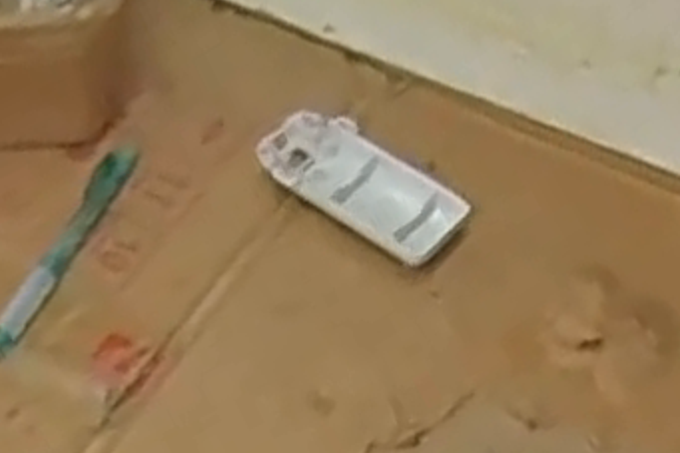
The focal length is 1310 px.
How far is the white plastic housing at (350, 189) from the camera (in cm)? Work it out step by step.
Opposite edges: (276, 128), (449, 243)
Actual size ≈ 9.5 cm
Size in pixels = sqrt((449 - 276)^2 + (243 - 128)^2) = 208 px
Depth = focal length * actual size / size in pixels = 1310 * 9.5 / 208 = 59.8 cm
